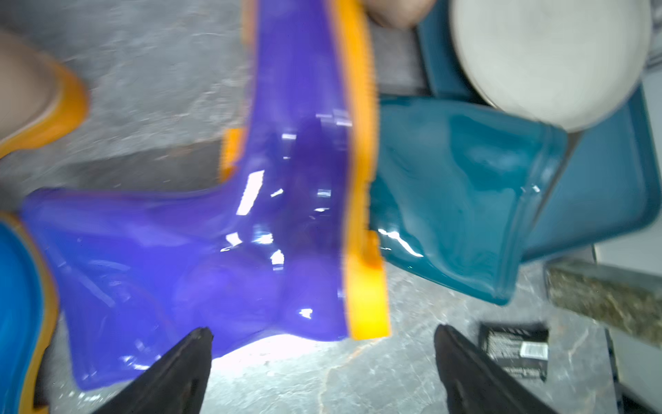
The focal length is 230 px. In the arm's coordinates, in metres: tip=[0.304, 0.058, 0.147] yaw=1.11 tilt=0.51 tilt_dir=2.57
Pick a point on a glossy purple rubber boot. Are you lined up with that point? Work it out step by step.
Glossy purple rubber boot: at (136, 257)
Where the gripper would land: (319, 287)
Gap right in the image ≈ -0.138 m
Gap up in the image ≈ 0.016 m
Image right, in the arm's axes = (cos(yaw), sin(yaw)) = (cos(1.11), sin(1.11)) = (0.445, 0.896)
Image up, in the arm's axes = (-sin(yaw), cos(yaw)) = (-0.896, 0.445)
Move = gap right × image right + gap up × image up = -0.138 × (0.445, 0.896) + 0.016 × (-0.896, 0.445) = (-0.076, -0.117) m
Goal = tip + move = (0.304, 0.058) + (-0.076, -0.117) = (0.228, -0.059) m
Distance to move = √((-0.076)² + (-0.117)²) = 0.140 m
Lined up (within 0.02 m)? 0.140 ≥ 0.02, so no
